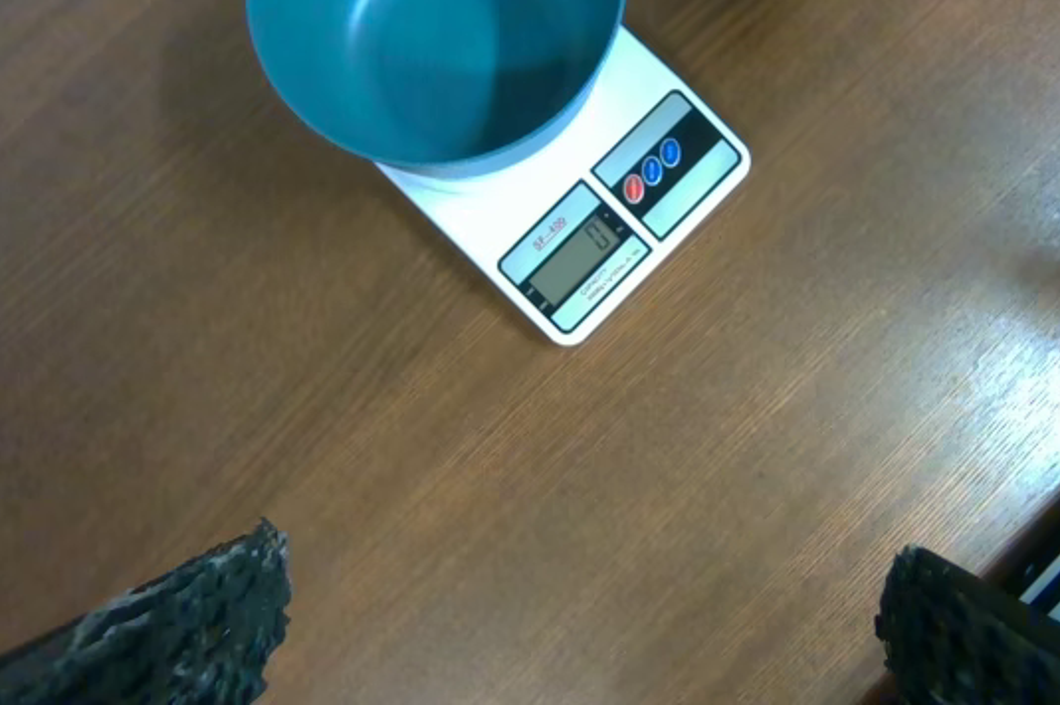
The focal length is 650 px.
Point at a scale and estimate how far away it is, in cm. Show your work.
Pixel: (569, 220)
Opposite edges: (474, 260), (668, 68)
Apparent size = √((668 - 474)² + (260 - 68)²) = 273 px
Actual size ≈ 15.3 cm
Depth = focal length · actual size / apparent size = 650 · 15.3 / 273 = 36.4 cm
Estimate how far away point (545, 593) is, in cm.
35.5
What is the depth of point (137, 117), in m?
0.386
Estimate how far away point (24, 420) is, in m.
0.370
